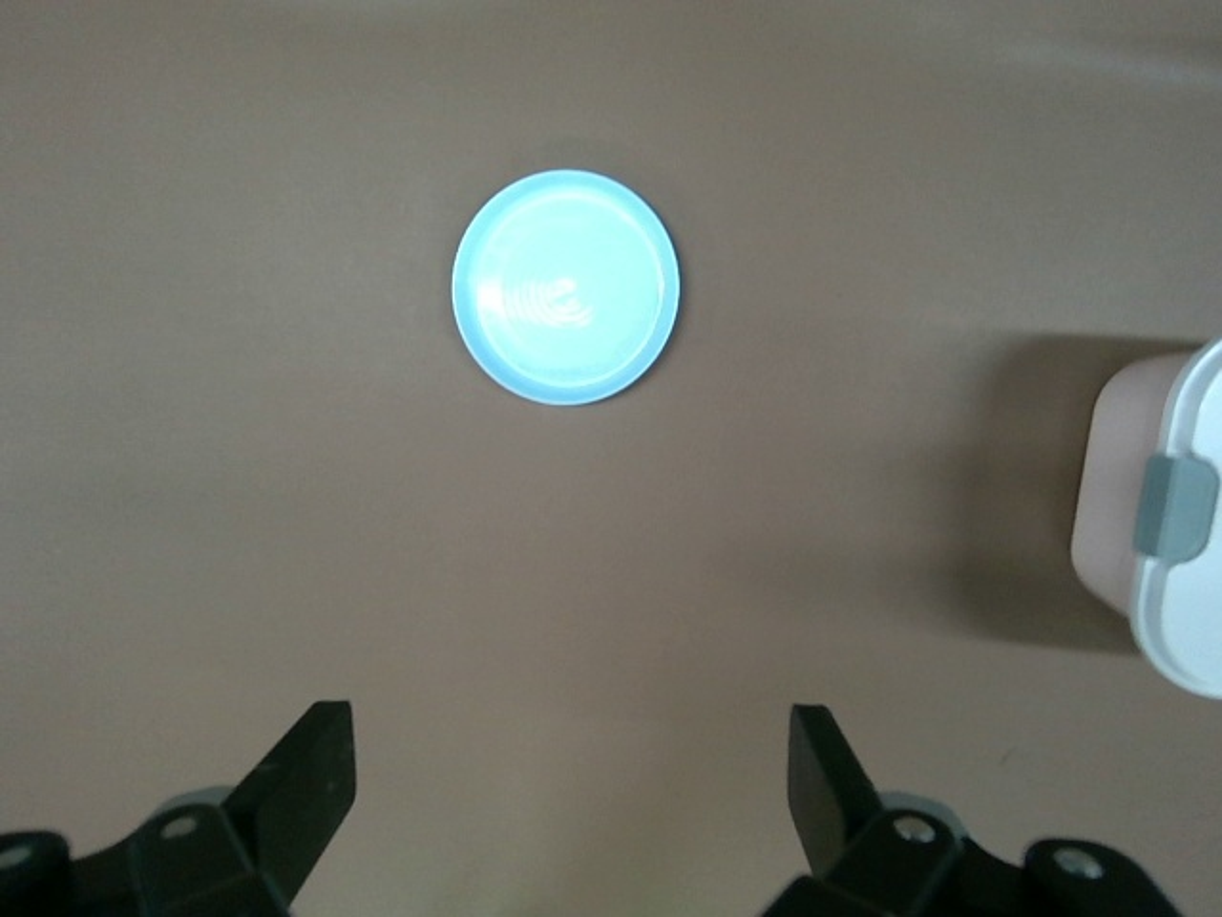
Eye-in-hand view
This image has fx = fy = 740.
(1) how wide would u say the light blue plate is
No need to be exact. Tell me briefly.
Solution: Maybe 18 cm.
